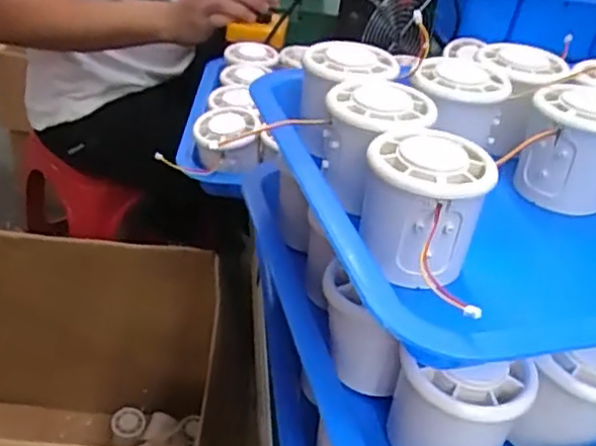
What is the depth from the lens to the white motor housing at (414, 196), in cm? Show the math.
Opposite edges: (427, 128), (427, 288)
Actual size across the line of sight: about 7.5 cm
Size in pixels = 288 - 128 = 160 px
Focal length: about 670 px
Distance from the camera = focal length * actual size / size in pixels = 670 * 7.5 / 160 = 31.4 cm
